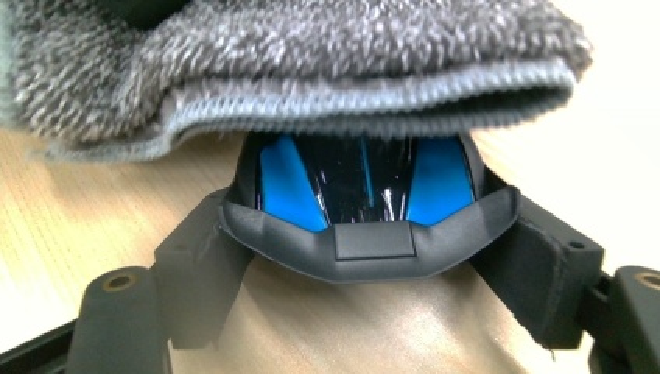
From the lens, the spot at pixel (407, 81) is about 2.5 inches away.
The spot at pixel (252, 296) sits 3.9 inches from the camera.
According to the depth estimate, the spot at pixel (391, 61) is 2.5 inches from the camera.
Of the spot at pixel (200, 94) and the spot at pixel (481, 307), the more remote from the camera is the spot at pixel (481, 307).
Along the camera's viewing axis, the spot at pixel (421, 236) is 2.6 inches out.
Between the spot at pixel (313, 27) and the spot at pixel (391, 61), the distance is 0.7 inches.
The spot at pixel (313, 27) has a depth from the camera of 2.7 inches.
